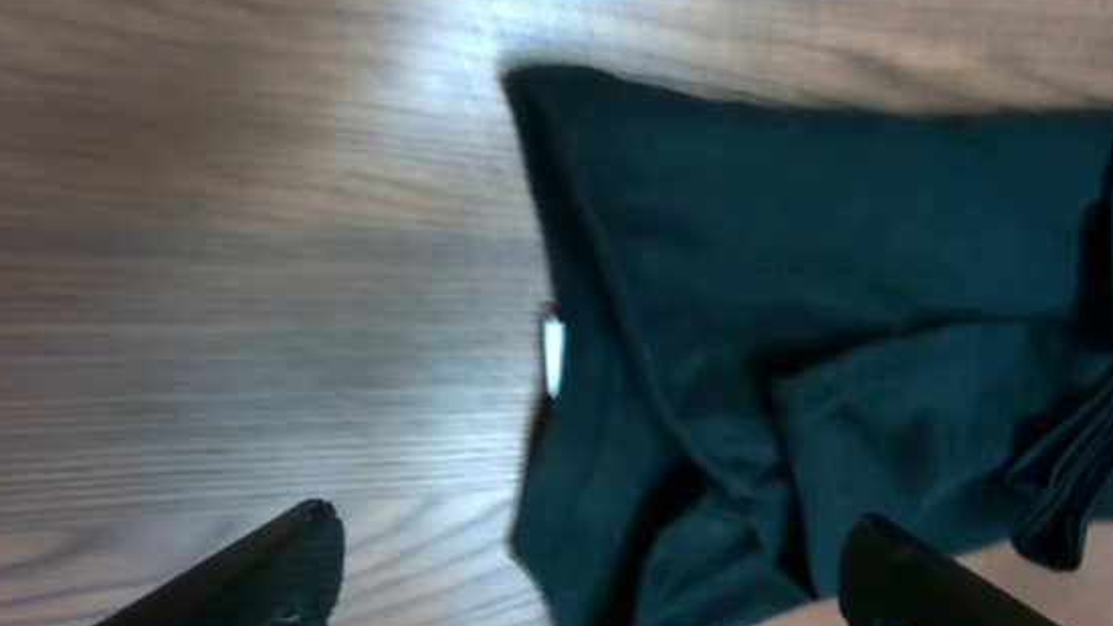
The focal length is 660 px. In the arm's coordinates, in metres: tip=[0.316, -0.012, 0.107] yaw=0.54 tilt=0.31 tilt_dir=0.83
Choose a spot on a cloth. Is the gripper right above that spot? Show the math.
Cloth: at (897, 305)
Spot straight below the gripper: (480, 282)
Offset right in the picture ≈ 0.147 m
Offset up in the picture ≈ -0.018 m
Picture right, in the arm's axes = (cos(yaw), sin(yaw)) = (cos(0.54), sin(0.54)) = (0.858, 0.514)
Picture up, in the arm's axes = (-sin(yaw), cos(yaw)) = (-0.514, 0.858)
Move = offset right * picture right + offset up * picture up = 0.147 * (0.858, 0.514) + (-0.018) * (-0.514, 0.858) = (0.135, 0.060) m
Target = tip + move = (0.316, -0.012) + (0.135, 0.060) = (0.451, 0.048) m
Length of the move = sqrt(0.135^2 + 0.060^2) = 0.148 m
Lined up (within 0.02 m)? 0.148 >= 0.02, so no
